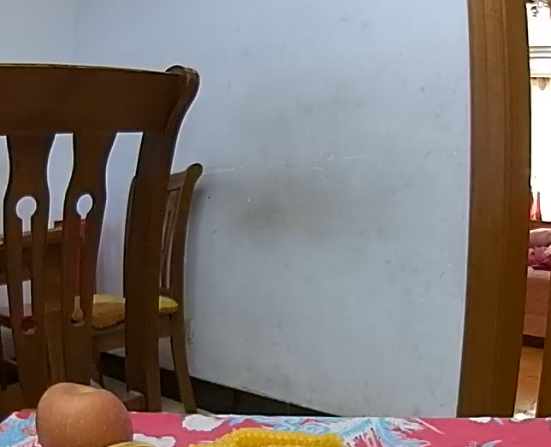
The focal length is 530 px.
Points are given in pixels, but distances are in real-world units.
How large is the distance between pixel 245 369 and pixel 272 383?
0.12 m

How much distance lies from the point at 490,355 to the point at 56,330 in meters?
1.04

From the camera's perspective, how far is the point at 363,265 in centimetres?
149.8

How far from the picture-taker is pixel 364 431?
432mm

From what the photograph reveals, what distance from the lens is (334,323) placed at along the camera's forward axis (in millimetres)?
1565

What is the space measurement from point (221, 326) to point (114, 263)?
0.62 m

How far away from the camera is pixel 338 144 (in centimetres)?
155.3

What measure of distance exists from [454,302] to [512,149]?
43.1 centimetres

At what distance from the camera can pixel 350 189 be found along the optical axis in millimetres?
1524

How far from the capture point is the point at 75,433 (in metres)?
0.34

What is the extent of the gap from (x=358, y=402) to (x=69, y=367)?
1.09 metres

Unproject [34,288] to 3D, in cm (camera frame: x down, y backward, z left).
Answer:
(6.1, -57.8, 28.5)

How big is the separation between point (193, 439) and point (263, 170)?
1362mm

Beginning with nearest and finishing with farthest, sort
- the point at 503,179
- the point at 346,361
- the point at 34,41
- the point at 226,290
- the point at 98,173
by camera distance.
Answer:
1. the point at 98,173
2. the point at 503,179
3. the point at 346,361
4. the point at 226,290
5. the point at 34,41

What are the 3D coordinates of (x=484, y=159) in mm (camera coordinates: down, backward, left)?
(-181, -1248, -509)

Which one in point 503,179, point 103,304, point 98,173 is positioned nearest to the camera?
point 98,173

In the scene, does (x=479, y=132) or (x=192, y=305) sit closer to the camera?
(x=479, y=132)

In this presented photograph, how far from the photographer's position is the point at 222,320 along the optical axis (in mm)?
1864

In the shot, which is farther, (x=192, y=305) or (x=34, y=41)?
(x=34, y=41)

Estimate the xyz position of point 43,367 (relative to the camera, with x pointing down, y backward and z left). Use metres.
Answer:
(0.159, -0.591, 0.290)

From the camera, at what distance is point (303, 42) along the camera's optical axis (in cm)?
163.4

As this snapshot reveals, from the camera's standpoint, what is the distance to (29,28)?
244.2cm

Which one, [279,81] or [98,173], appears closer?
[98,173]
